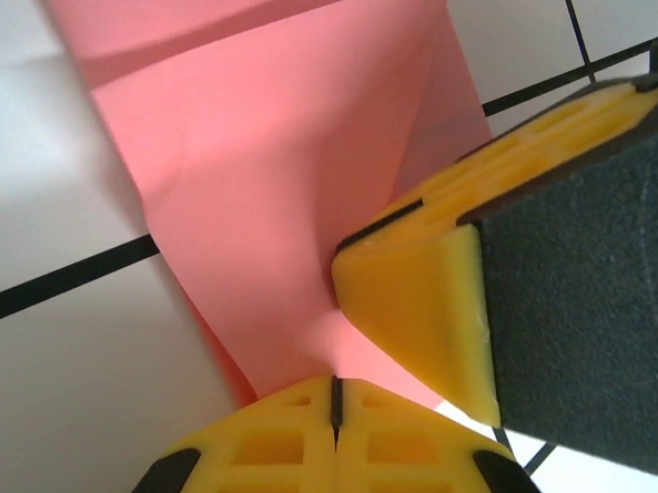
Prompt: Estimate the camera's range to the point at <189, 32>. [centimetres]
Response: 8.6 cm

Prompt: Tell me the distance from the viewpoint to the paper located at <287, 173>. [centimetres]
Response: 9.5 cm

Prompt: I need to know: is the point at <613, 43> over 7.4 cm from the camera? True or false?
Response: True

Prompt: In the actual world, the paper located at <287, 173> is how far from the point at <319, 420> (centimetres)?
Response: 5.1 cm

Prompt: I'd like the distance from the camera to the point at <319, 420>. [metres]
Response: 0.073 m

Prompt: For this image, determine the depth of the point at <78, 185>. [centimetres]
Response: 7.6 cm

